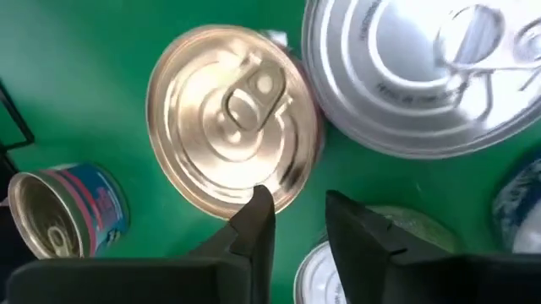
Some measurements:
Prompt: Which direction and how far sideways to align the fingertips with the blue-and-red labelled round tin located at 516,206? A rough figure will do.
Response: About 9 centimeters right.

